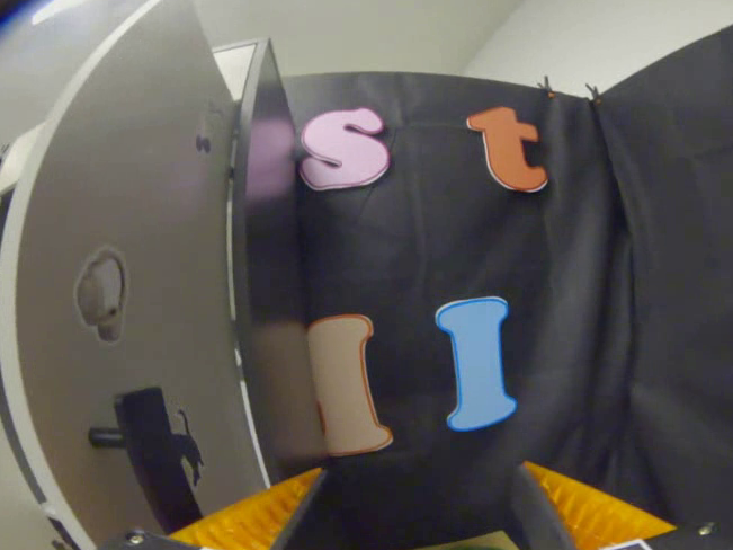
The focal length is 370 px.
**Give me the range from the camera to the point at (402, 160). [mm] No need to be exact. Don't use digits.**
seven hundred seventy-six millimetres

**distance camera the point at (151, 191)
[mm] No need to be exact. Don't use digits.**
two hundred nineteen millimetres

**What's the camera's distance to the point at (654, 398), in mm? No need to be exact. Don't use digits.**
five hundred eighty-three millimetres

**How far off is the point at (652, 409) from whoever took this picture, in mm? No need to be exact. Don't use digits.**
five hundred eighty-one millimetres

**Tell which is farther away: the point at (197, 177) or the point at (626, 126).**
the point at (626, 126)

**How far is the point at (151, 191) away from the point at (652, 409), in mm? No need to be exact. Don't use digits.**
nine hundred seventy-six millimetres

